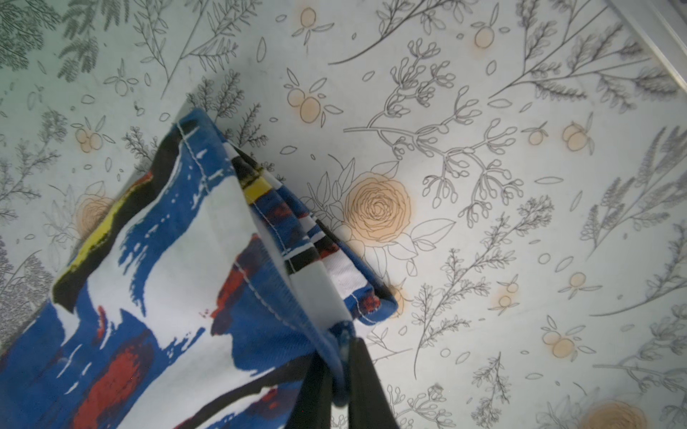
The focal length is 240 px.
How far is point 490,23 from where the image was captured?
0.392 ft

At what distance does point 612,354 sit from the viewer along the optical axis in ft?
0.48

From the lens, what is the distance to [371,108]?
5.21 inches

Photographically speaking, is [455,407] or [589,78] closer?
[589,78]

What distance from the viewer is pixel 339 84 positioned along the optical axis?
131mm

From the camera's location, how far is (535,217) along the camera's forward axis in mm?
135

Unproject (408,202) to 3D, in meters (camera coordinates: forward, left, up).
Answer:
(0.140, -0.040, 0.006)

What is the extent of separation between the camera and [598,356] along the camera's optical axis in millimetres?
147

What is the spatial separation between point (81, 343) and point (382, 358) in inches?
7.65

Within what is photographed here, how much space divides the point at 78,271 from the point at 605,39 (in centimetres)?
31.4

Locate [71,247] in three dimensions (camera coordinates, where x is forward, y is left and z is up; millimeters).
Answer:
(168, 188, -21)

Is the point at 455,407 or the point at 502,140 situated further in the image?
the point at 455,407

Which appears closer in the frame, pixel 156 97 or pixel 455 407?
pixel 156 97

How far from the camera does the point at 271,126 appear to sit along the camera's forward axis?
13.9 centimetres

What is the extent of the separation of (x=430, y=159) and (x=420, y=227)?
37 millimetres

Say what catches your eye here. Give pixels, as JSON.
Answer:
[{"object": "pants", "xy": [167, 277]}]

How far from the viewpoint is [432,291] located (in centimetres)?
14.9

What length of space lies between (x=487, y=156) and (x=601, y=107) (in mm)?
57
